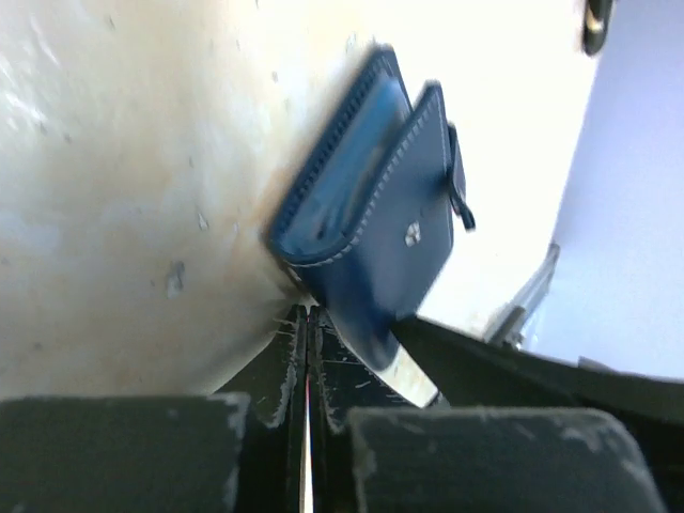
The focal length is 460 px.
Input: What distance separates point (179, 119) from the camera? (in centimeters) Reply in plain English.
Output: From the viewpoint of this photo, point (179, 119) is 9.2 cm away.
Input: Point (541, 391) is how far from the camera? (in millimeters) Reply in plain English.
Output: Point (541, 391) lies at roughly 157 mm from the camera.
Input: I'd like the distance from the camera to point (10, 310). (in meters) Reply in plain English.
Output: The distance between the lens and point (10, 310) is 0.074 m.
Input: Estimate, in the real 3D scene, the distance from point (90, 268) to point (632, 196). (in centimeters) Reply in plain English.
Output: As the crow flies, point (90, 268) to point (632, 196) is 69.2 cm.
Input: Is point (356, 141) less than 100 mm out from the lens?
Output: No
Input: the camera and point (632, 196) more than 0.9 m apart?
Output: No
